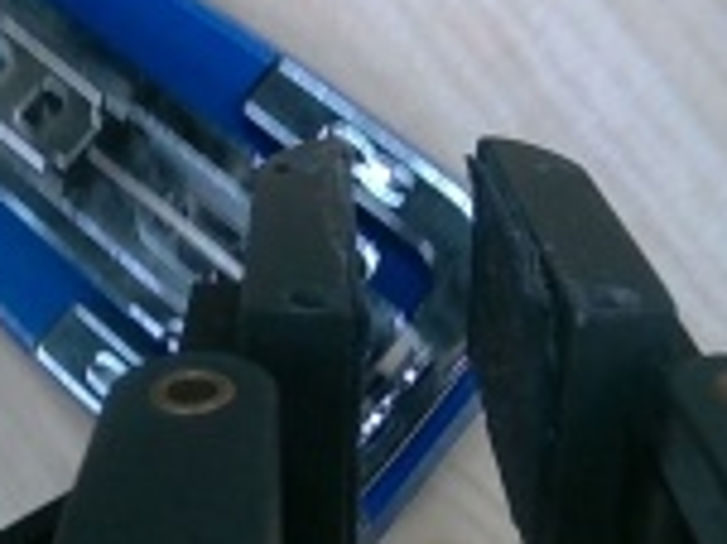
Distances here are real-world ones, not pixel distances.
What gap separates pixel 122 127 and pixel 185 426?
91mm

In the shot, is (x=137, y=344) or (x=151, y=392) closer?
(x=151, y=392)

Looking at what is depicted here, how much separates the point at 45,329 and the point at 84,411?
1.5 centimetres

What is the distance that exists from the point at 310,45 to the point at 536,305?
94 mm

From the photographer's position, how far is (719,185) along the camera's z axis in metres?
0.155

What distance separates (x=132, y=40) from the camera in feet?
0.511

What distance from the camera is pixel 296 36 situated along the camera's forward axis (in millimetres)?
164

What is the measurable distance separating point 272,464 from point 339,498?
0.015 meters

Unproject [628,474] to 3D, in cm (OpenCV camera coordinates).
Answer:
(1.9, 1.5, 7.9)

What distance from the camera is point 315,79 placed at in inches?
6.09

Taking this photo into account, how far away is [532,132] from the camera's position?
0.159 m

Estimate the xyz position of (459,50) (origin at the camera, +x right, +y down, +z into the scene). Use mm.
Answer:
(15, -35, 162)

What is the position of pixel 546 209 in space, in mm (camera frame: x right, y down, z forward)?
(15, -5, 89)

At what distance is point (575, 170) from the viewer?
0.316ft

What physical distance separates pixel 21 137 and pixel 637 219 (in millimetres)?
91

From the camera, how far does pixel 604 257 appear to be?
8.1 centimetres

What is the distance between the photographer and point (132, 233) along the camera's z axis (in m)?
0.148

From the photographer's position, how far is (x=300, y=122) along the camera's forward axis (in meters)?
0.152

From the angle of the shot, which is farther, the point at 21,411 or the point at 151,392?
the point at 21,411
